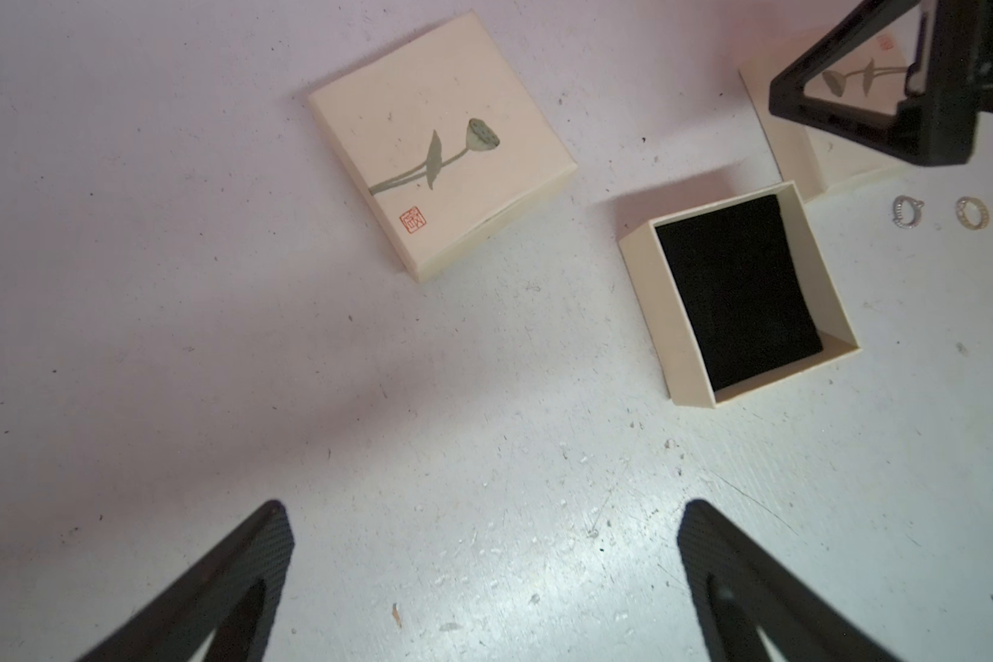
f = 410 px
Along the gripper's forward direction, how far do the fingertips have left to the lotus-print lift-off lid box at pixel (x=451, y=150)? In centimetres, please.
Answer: Approximately 12.3 centimetres.
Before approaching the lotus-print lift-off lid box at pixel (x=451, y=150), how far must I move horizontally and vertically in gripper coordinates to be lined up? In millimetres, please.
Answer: The gripper should go 14 millimetres left and 62 millimetres up.
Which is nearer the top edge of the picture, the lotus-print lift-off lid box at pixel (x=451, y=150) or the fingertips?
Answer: The lotus-print lift-off lid box at pixel (x=451, y=150) is closer to the top edge than the fingertips.
